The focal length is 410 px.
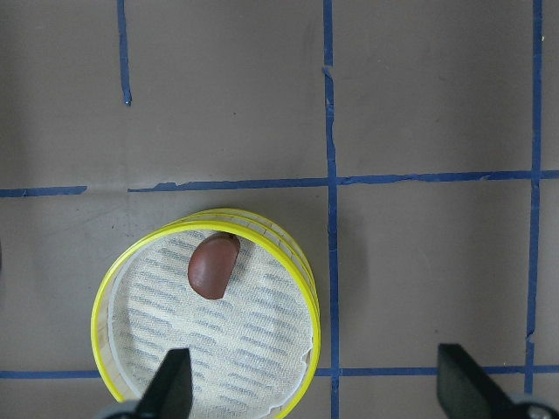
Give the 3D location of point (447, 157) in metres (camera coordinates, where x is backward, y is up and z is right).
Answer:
(-0.475, 0.061, 0.194)

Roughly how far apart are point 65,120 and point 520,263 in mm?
573

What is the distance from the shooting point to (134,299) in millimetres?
419

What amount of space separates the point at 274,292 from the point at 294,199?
0.412 ft

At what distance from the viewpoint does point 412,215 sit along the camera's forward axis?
0.483m

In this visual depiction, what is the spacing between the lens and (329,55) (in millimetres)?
470

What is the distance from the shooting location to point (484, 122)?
0.469m

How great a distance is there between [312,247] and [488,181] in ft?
0.724

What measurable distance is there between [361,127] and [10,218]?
0.447m

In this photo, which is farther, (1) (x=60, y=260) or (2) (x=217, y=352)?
(1) (x=60, y=260)

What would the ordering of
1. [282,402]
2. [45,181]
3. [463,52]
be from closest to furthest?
[282,402], [463,52], [45,181]

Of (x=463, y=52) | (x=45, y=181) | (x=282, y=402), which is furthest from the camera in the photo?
(x=45, y=181)

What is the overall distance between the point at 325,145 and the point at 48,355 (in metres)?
0.445

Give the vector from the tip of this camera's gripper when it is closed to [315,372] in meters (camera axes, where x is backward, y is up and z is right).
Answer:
(-0.349, -0.147, 0.031)

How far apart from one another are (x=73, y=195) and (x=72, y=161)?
42 mm

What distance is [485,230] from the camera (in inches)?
18.94

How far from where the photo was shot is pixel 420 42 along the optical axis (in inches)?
18.24

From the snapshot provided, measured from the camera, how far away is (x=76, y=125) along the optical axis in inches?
19.37

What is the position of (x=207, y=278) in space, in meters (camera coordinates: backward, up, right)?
(-0.372, -0.064, -0.068)

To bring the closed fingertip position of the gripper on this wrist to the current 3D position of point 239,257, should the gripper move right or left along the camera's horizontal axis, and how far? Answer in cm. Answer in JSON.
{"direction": "left", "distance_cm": 5.4}

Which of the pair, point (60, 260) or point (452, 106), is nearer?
point (452, 106)

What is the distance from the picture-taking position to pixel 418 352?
0.500m

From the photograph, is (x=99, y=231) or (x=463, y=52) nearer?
(x=463, y=52)

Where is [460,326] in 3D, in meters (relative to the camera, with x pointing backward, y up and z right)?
(-0.494, -0.142, 0.218)

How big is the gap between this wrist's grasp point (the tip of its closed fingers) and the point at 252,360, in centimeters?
28.1

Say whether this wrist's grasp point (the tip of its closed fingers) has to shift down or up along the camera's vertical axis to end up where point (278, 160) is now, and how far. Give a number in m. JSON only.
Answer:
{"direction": "up", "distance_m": 0.117}

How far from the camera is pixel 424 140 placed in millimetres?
474
